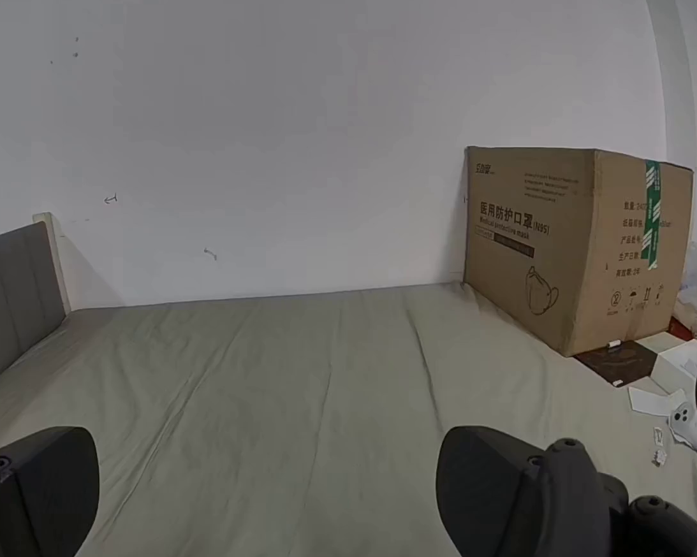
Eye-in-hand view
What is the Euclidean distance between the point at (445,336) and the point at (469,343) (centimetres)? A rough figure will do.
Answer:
7 cm.
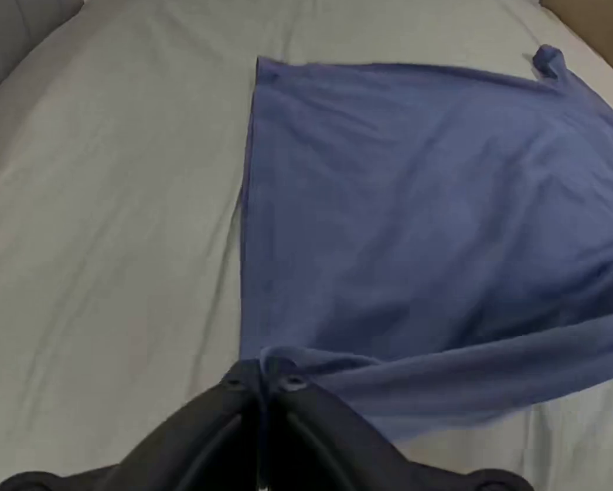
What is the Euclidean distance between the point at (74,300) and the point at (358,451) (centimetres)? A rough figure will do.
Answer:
24 cm.
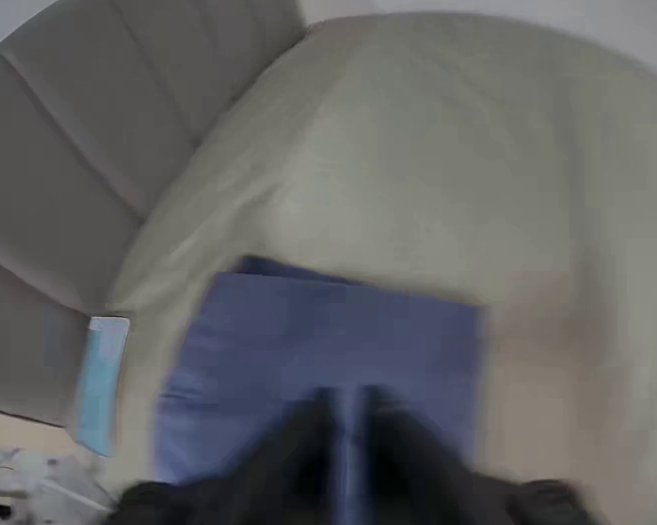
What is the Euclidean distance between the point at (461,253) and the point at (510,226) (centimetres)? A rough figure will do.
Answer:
6 cm.
